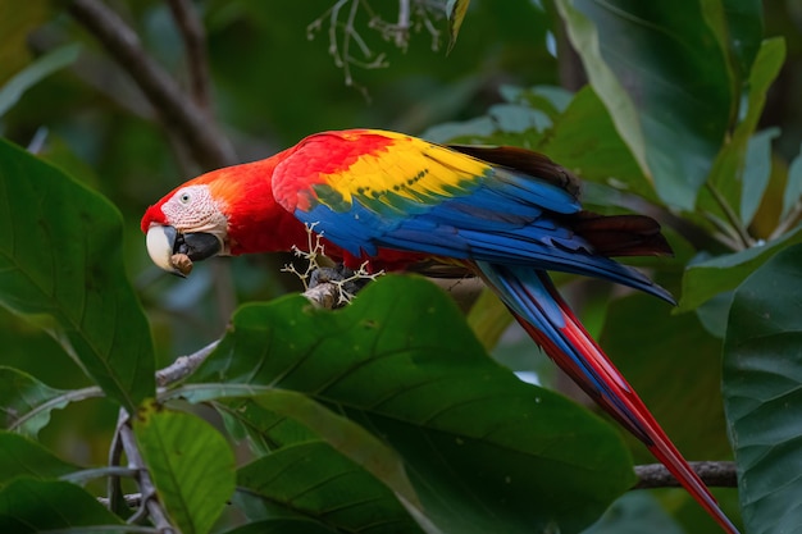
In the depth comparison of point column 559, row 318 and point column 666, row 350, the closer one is point column 559, row 318.
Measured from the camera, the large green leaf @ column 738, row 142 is 5.8 ft away.
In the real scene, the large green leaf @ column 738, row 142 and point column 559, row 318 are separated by 1.1 ft, point to point.
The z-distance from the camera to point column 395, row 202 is 5.4 ft.
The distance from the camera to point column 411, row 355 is 4.1 ft.
